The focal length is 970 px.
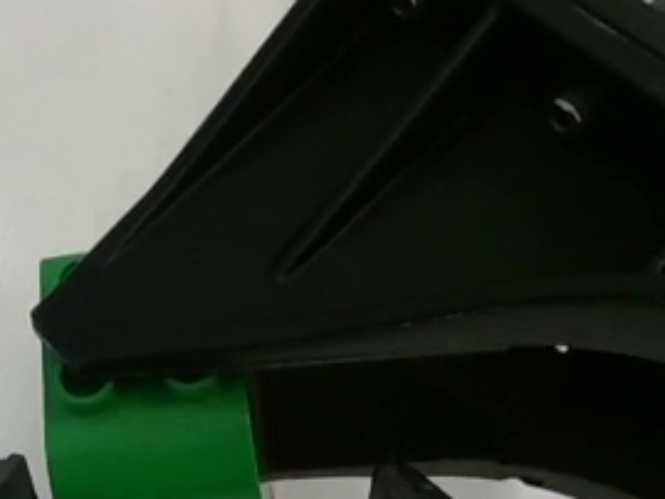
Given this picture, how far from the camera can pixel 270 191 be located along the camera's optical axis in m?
0.144

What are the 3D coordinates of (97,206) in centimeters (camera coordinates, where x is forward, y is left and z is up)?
(42.4, 10.4, 1.9)

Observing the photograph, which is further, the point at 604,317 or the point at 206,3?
the point at 206,3

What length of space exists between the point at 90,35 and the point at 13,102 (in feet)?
0.213

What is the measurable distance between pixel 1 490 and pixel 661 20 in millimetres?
108

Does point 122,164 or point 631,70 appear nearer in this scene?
point 631,70

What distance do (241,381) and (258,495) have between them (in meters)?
0.018

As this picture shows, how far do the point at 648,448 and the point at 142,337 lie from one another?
11.2 centimetres

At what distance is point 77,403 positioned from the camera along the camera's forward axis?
0.141m

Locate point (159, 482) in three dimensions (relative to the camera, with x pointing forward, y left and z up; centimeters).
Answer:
(14.2, 2.6, -3.5)

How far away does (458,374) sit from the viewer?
20.3 cm

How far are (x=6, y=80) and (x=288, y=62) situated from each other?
0.952 ft

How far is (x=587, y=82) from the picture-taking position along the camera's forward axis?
0.444ft

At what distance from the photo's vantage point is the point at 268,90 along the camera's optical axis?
0.148 m

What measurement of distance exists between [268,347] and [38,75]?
1.051 ft

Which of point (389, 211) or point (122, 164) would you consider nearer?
point (389, 211)

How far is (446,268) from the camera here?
13.6 cm

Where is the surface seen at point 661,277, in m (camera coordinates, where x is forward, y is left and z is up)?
(0.122, -0.040, -0.004)

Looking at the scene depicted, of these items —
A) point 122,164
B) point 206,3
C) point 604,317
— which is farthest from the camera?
point 206,3

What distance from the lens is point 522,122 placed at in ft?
0.469

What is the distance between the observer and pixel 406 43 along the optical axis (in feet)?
0.495

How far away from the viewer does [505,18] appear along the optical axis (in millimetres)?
138

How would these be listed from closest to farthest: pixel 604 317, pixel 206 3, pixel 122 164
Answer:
1. pixel 604 317
2. pixel 122 164
3. pixel 206 3
